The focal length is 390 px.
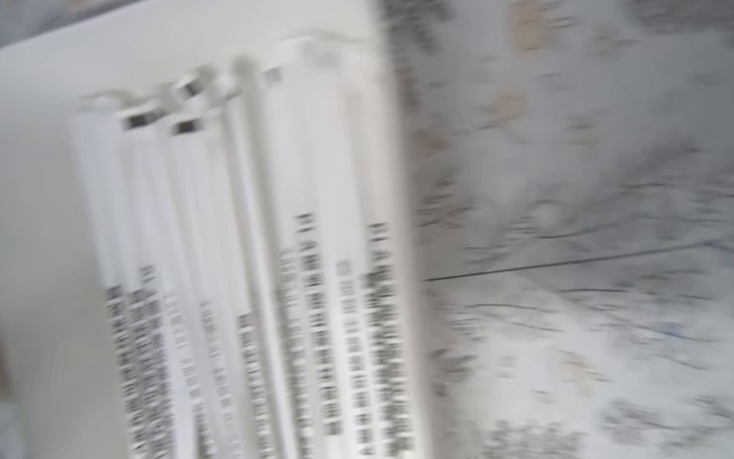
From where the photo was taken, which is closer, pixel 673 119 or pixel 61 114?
pixel 673 119

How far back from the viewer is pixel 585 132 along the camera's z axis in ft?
0.438

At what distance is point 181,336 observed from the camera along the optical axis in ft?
0.647

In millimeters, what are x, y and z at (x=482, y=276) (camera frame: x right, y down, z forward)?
(46, 18, 150)

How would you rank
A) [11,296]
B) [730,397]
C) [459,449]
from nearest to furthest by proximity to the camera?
[730,397]
[459,449]
[11,296]

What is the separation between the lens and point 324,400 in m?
0.173

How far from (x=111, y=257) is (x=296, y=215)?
0.335 ft

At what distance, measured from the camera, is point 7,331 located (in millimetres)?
191

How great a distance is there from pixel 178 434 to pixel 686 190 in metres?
0.238

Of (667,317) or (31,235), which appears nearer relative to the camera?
(667,317)

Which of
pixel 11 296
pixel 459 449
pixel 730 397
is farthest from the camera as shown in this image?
pixel 11 296

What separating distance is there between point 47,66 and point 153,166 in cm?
5.2

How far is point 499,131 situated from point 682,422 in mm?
121

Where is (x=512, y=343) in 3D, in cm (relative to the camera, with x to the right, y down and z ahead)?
(5.8, 4.2, 14.6)

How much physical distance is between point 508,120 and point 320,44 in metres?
0.078

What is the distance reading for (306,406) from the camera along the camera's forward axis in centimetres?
17.6

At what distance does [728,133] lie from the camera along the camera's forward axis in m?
0.117

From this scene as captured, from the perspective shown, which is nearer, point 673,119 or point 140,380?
point 673,119

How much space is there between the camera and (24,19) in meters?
0.233

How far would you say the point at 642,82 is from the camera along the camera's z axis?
126 mm

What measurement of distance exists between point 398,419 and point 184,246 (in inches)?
4.75

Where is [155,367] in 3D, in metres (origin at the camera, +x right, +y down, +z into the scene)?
(-0.100, 0.063, 0.203)

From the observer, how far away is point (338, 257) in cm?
16.7
